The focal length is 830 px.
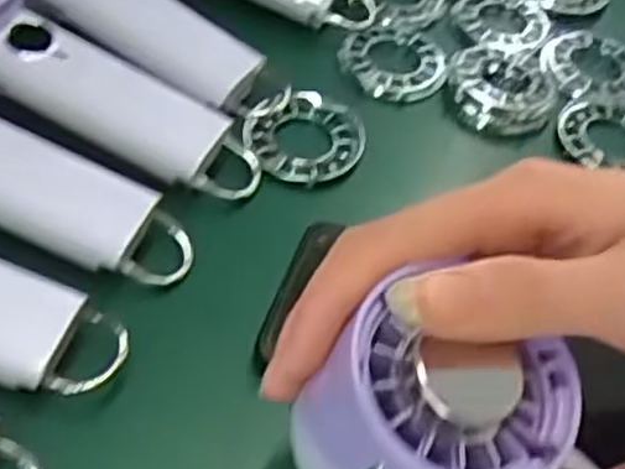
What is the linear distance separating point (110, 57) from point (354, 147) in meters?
0.13

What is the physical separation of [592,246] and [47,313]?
7.83 inches

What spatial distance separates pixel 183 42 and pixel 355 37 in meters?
0.10

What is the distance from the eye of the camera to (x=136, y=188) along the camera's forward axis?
351 mm

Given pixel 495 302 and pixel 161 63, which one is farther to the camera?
pixel 161 63

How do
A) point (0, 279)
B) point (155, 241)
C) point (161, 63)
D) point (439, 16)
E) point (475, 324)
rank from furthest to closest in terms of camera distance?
point (439, 16), point (161, 63), point (155, 241), point (0, 279), point (475, 324)

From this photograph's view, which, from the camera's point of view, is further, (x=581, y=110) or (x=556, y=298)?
(x=581, y=110)

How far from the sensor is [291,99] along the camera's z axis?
42.1 cm

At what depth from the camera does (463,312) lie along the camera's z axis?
19.8 cm

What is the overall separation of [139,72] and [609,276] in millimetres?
254

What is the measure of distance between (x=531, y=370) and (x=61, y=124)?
0.24 m

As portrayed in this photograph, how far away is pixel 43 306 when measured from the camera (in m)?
0.31

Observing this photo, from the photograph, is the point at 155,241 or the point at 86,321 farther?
the point at 155,241

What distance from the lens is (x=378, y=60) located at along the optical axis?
449 mm

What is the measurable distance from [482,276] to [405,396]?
3.8 centimetres

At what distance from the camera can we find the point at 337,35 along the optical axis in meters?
0.46

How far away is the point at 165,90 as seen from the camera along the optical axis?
385 mm

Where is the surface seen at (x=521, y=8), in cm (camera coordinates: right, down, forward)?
(12.8, -13.9, 50.3)

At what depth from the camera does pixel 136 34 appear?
0.41 metres

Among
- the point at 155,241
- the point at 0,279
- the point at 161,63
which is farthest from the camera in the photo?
the point at 161,63

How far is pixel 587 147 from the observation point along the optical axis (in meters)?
0.43

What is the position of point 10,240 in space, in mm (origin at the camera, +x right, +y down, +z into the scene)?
(-122, 2, 333)

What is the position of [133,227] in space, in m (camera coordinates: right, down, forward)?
(-0.075, -0.003, 0.345)
